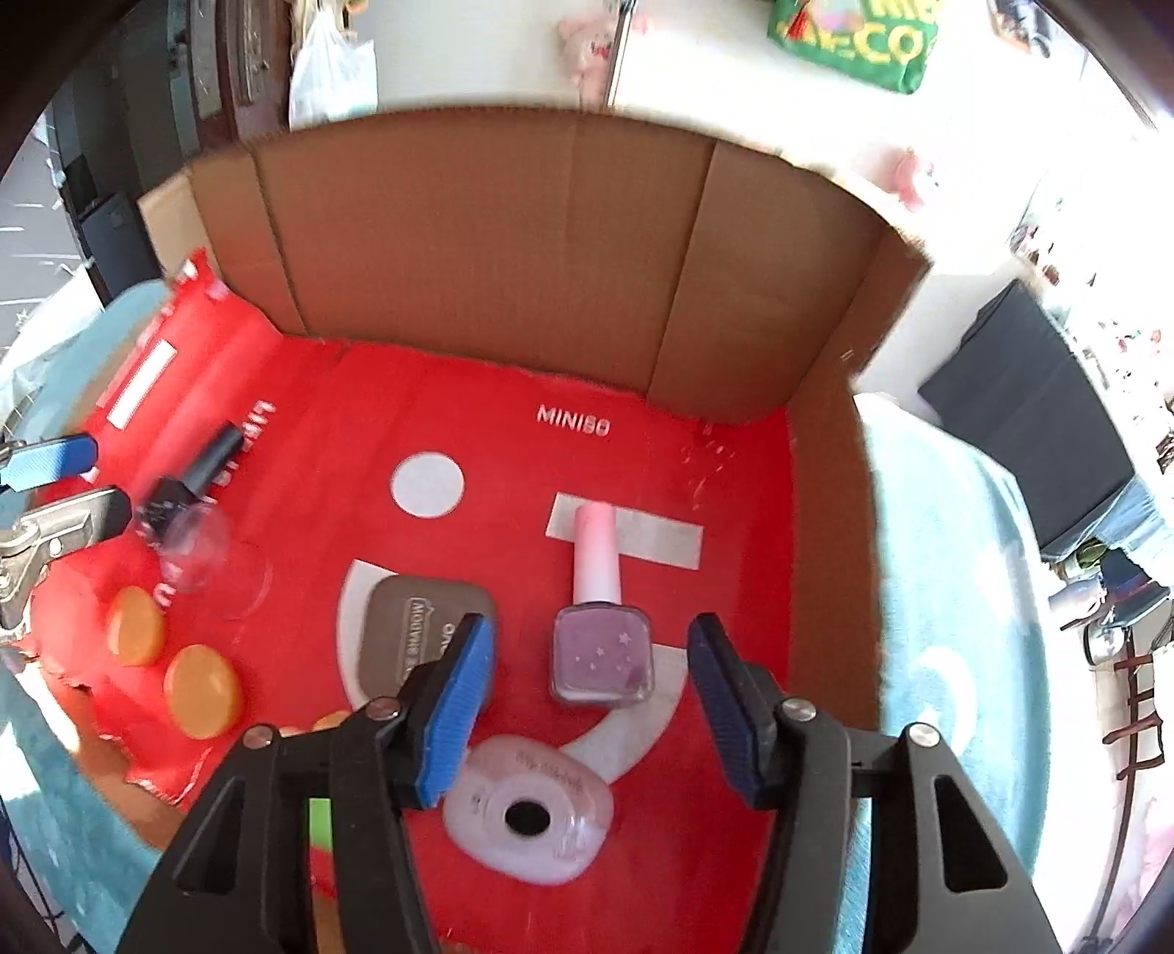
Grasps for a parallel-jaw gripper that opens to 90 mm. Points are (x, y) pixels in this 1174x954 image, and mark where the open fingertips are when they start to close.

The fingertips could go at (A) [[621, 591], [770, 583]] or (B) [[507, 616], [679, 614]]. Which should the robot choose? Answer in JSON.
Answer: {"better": "B", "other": "finger_hits_object"}

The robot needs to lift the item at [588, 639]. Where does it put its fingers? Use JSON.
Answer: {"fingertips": [[522, 603], [668, 607]]}

